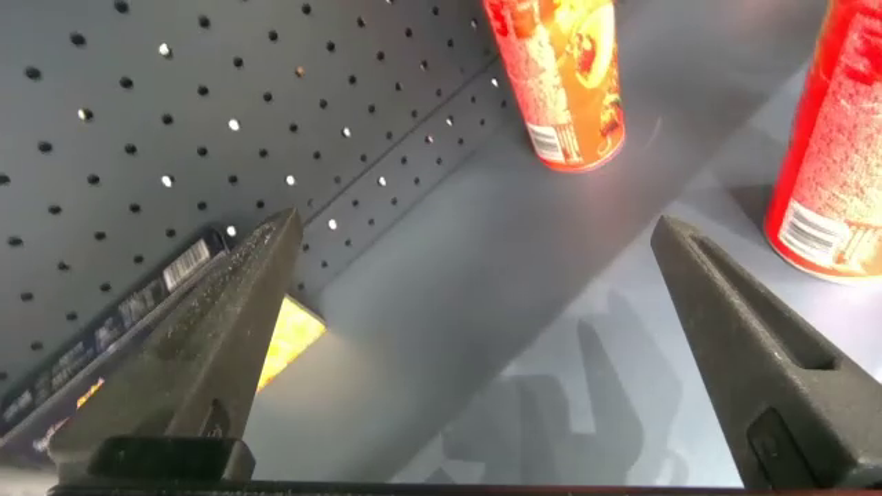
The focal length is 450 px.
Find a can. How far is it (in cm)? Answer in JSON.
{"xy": [556, 33], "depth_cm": 24.5}
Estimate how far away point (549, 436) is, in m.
0.235
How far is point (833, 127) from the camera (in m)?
0.176
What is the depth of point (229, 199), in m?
0.286
